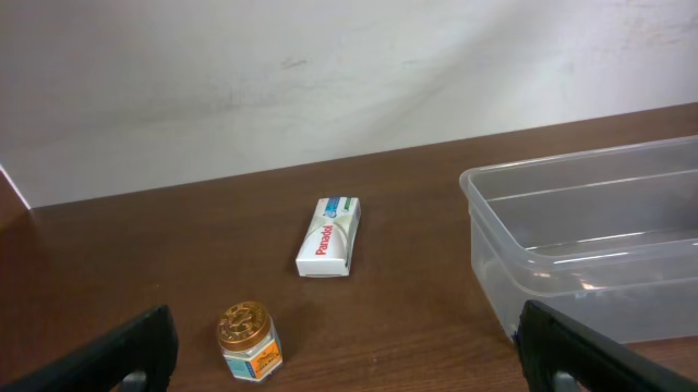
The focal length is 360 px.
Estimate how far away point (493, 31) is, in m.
0.544
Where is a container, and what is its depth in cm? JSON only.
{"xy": [585, 216], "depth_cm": 34.0}
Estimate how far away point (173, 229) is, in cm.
49.3
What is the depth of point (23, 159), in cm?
58.3
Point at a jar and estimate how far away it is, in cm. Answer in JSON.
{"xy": [248, 339], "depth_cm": 24.8}
